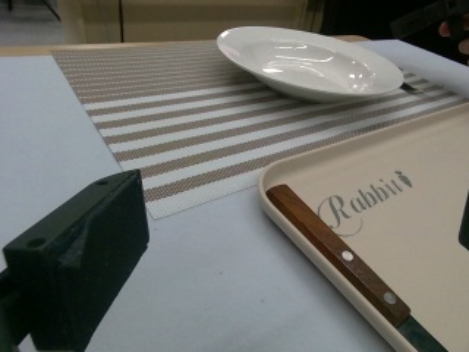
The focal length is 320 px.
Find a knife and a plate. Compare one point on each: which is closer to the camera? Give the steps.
Knife: at (323, 238), depth ≈ 16.8 cm
Plate: at (315, 68), depth ≈ 41.7 cm
Depths: 16.8 < 41.7
Closer to the camera: knife
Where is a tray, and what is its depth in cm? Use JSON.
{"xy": [412, 162], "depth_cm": 27.2}
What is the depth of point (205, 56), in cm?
40.9
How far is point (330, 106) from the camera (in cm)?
34.5
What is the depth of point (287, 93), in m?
0.326
